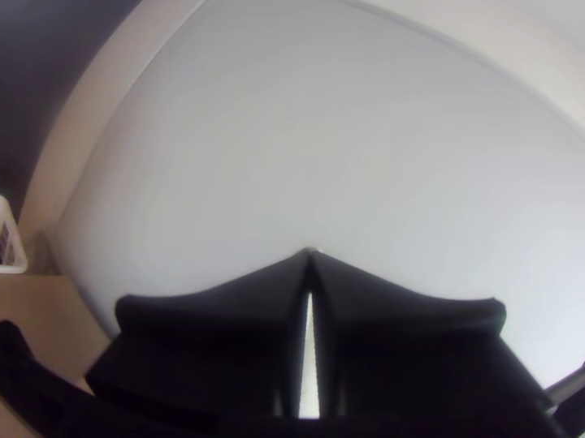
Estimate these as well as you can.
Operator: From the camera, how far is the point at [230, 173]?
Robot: That's 68.2 cm.
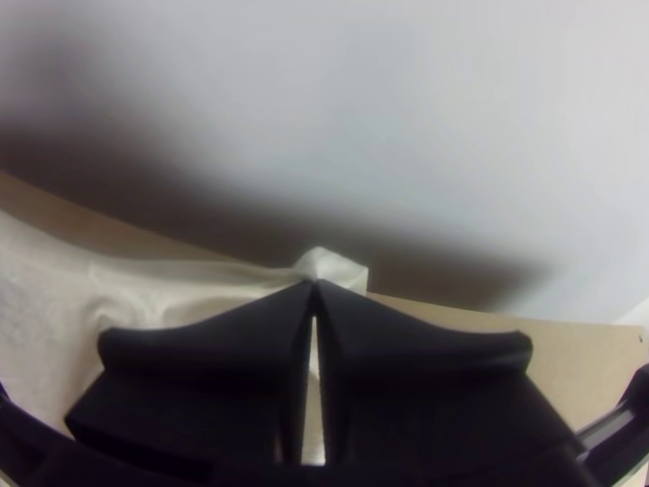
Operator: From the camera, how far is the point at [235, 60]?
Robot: That's 19.5 cm.
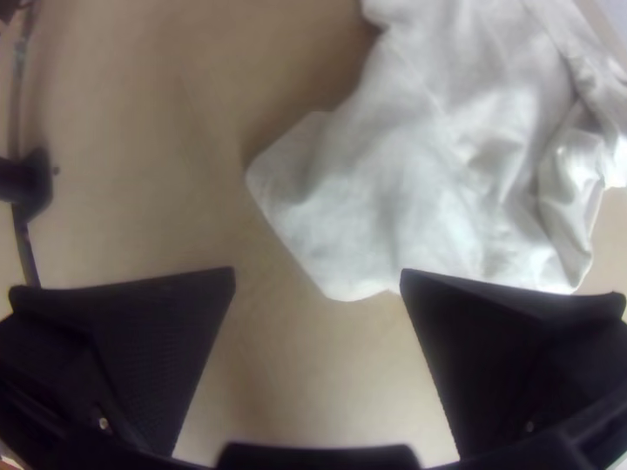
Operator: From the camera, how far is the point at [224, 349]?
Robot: That's 14.8 cm.
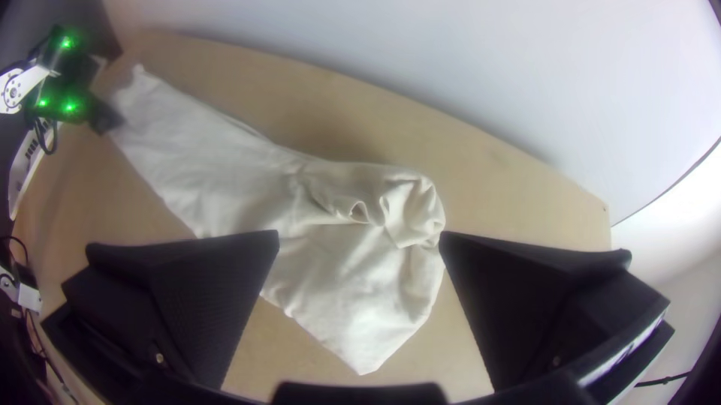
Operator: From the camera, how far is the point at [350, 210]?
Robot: That's 23.7 cm.
